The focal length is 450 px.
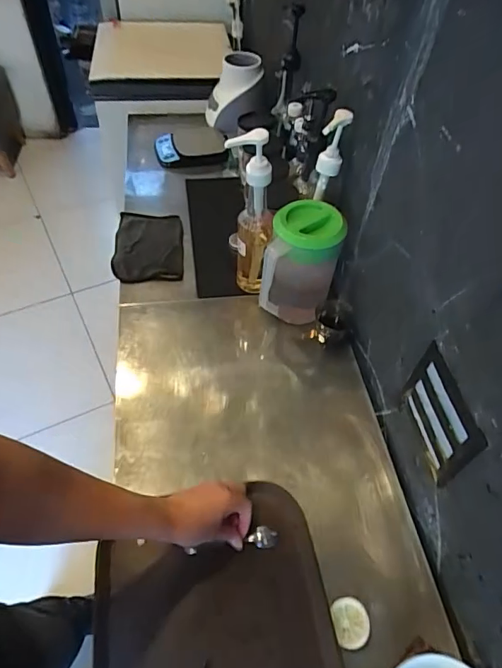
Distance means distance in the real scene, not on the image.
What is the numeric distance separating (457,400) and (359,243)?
1.230 feet

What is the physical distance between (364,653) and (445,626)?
117mm

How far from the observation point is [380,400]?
0.796 meters

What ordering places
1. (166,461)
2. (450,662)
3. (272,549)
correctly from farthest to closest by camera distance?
(166,461)
(272,549)
(450,662)

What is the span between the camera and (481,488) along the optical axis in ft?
1.757

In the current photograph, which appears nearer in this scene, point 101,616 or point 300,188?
point 101,616

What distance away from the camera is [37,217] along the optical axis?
2.352m

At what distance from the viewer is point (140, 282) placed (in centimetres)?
98.8

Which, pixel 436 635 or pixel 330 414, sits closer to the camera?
pixel 436 635

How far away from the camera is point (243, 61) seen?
1.263 metres

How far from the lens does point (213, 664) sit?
0.567 meters

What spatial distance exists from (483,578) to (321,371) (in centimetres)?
43.3

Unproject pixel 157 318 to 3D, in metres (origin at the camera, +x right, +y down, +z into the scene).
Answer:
(-0.190, -0.032, 0.924)

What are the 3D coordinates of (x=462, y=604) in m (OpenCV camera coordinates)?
(0.274, 0.351, 0.589)

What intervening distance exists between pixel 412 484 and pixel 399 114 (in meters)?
0.543

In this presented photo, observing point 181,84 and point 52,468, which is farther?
point 181,84

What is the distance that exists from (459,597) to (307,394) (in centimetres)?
38.3

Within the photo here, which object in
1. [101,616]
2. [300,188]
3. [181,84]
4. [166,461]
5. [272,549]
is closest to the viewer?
[101,616]

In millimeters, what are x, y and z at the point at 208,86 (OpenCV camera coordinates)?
(-136, -803, 1473)

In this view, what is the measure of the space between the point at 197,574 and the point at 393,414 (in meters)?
0.389

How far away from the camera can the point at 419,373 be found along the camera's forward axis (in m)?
0.649

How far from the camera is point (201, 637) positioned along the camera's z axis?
0.585m

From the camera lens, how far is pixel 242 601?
0.617 metres
